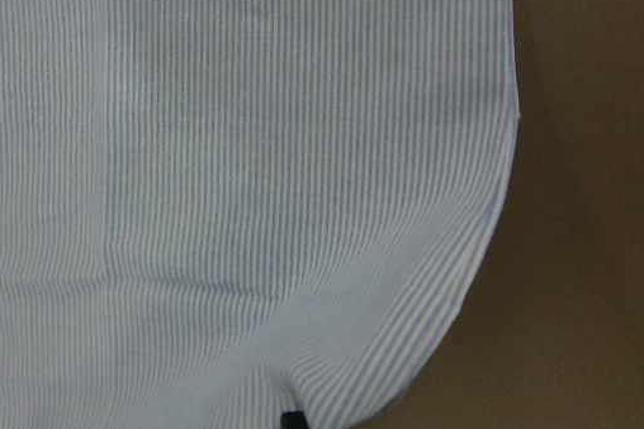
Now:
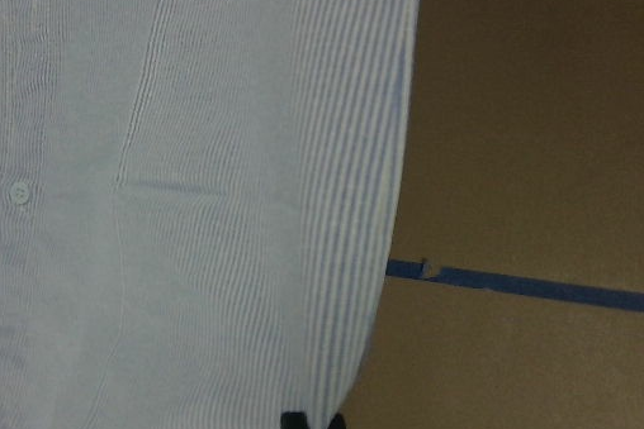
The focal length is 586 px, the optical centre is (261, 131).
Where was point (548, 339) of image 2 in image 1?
out of view
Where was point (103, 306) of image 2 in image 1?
out of view
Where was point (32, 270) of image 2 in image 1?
out of view
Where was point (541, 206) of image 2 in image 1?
out of view
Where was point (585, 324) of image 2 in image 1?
out of view
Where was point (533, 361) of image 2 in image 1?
out of view
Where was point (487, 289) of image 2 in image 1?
out of view
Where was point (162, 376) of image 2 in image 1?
out of view
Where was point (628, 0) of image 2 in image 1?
out of view
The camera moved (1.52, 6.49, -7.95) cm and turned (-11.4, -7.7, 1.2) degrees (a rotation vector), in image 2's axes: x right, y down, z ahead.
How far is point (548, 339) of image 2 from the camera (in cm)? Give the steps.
In image 1: out of view, so can't triangulate
Depth ≈ 30.2 cm
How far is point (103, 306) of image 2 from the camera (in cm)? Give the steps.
In image 1: out of view, so can't triangulate
Depth ≈ 31.3 cm
